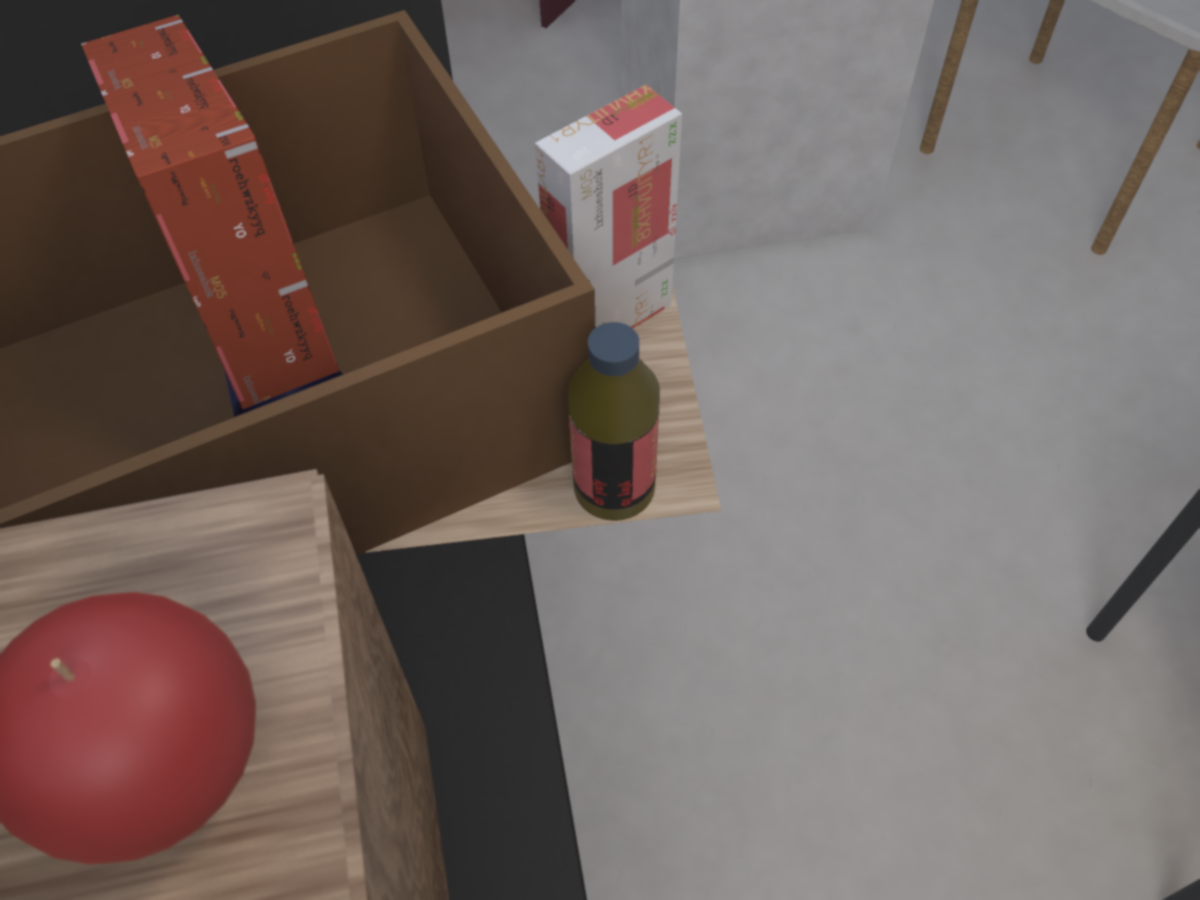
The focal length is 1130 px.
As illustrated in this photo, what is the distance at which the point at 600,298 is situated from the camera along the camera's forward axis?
2.649 ft

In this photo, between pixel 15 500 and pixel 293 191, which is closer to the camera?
pixel 15 500

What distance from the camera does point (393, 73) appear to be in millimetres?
837

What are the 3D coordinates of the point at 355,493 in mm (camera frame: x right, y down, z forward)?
(-152, 27, 704)

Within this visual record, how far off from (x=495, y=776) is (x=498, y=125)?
1.804m

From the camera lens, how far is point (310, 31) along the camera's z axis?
3.895 ft

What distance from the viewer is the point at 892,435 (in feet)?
6.027

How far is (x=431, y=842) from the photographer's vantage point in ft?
1.967

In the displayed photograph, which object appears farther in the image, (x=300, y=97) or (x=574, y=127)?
(x=300, y=97)

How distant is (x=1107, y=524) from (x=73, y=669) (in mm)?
1693

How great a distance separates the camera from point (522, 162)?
2.204 meters

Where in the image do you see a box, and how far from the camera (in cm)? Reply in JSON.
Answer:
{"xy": [617, 201], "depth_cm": 74.2}

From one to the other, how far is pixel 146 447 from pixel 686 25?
1.135 meters

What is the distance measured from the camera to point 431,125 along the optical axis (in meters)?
0.838

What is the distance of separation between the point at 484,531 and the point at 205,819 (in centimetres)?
42.3

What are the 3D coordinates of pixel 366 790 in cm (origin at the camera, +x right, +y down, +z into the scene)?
(-8.4, 12.2, 40.7)

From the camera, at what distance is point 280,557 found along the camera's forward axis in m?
0.434

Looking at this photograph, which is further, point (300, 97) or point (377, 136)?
point (377, 136)
